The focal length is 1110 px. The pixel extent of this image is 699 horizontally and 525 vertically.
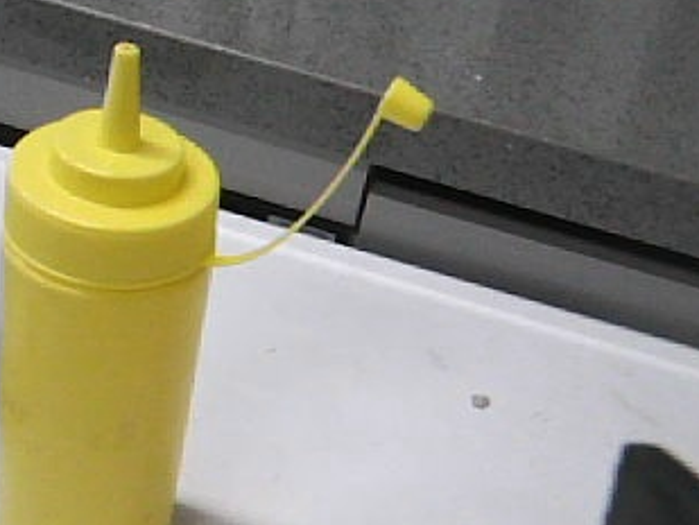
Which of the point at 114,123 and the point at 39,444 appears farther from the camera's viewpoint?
the point at 39,444

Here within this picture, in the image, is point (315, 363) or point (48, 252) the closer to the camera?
point (48, 252)

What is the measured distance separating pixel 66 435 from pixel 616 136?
13.15 inches

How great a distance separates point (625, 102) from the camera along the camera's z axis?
589 mm

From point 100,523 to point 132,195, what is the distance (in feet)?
0.378

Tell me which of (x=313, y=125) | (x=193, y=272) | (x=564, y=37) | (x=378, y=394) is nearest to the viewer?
(x=193, y=272)

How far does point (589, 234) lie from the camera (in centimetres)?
59.0

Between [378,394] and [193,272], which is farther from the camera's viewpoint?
[378,394]

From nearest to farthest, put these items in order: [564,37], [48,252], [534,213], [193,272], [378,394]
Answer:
[48,252] → [193,272] → [378,394] → [534,213] → [564,37]

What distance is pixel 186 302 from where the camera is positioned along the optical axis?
0.316m

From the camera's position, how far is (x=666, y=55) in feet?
2.149

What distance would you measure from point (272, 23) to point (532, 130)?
0.149 meters

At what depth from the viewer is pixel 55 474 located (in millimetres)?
331

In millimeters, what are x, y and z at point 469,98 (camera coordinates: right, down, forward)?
(59, -82, 556)

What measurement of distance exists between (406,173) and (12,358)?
12.61 inches

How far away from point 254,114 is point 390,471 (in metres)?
0.198

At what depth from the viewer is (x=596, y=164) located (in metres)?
0.536

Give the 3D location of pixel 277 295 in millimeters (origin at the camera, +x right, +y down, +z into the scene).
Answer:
(-36, 16, 553)

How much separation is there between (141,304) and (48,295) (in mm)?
25

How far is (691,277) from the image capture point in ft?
1.911

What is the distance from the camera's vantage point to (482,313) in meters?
0.575

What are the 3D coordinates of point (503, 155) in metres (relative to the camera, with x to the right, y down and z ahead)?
(0.074, -0.052, 0.544)

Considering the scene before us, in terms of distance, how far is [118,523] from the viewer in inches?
14.06
